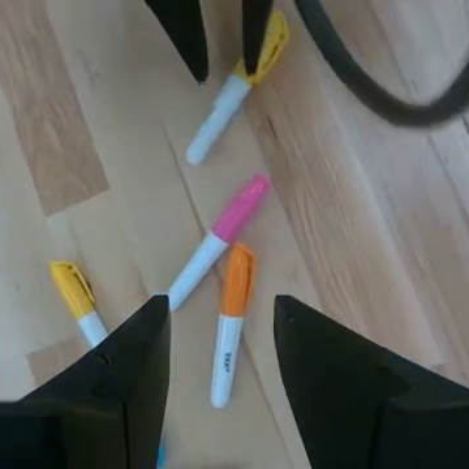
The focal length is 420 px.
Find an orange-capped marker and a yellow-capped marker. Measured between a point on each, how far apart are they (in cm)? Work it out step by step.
Orange-capped marker: at (241, 258), depth ≈ 22.1 cm
Yellow-capped marker: at (236, 89), depth ≈ 22.1 cm
Gap across the image ≈ 8.9 cm
Depth gap = 22.1 − 22.1 = 0.0 cm
Distance = √(gap across the image² + depth gap²) = √(8.9² + 0.0²) = 8.9 cm
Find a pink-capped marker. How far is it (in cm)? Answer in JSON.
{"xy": [248, 201], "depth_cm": 21.6}
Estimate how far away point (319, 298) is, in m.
0.218
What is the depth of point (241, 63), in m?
0.220
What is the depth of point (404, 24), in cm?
20.7
